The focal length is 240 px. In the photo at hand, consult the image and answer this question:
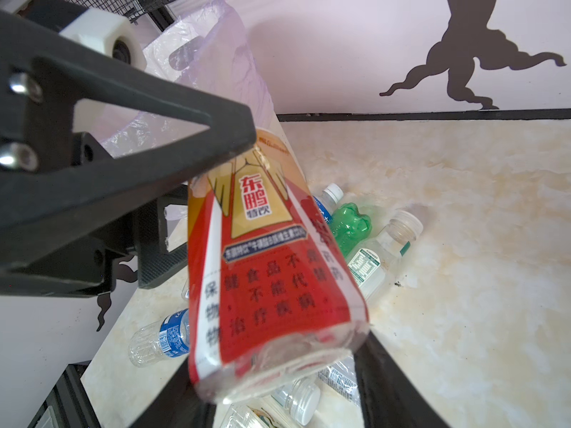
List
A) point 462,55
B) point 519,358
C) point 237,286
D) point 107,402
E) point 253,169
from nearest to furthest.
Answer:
point 237,286 → point 253,169 → point 519,358 → point 462,55 → point 107,402

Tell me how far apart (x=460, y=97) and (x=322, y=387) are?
0.49 m

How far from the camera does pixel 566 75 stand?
33.4cm

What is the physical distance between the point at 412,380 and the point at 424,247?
15.5cm

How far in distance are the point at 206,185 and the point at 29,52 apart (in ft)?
0.20

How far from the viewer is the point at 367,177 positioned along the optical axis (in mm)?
438

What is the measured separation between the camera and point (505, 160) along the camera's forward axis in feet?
1.13

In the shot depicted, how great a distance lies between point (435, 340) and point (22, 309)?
2.405ft

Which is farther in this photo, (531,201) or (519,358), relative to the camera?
(531,201)

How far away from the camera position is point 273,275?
6.9 centimetres

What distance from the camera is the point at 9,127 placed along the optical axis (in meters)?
0.06

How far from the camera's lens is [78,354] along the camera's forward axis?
58.4cm

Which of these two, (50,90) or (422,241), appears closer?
(50,90)

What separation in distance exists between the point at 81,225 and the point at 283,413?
358 mm

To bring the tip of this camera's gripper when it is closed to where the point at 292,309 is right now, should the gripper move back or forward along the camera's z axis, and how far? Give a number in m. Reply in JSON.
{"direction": "back", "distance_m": 0.033}

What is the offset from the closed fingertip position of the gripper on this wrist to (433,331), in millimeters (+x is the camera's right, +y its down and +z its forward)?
(180, 86, 198)

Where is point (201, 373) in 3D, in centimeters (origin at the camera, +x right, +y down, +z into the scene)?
(-2.1, 3.8, 6.2)

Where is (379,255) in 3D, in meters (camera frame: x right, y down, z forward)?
(0.120, 0.049, 0.307)

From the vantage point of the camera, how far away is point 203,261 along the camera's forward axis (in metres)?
0.08

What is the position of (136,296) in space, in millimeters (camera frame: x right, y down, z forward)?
(-350, 181, 573)

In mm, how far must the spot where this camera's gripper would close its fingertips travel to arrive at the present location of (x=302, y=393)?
247

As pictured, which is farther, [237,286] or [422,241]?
[422,241]

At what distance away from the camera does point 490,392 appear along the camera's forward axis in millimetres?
253

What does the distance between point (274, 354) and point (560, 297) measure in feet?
1.18

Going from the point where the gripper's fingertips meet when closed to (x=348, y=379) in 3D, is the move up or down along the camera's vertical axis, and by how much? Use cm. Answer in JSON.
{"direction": "down", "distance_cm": 12.3}

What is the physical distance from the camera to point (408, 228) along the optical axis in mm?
322

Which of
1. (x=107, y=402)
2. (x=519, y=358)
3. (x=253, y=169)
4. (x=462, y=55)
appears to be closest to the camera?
(x=253, y=169)
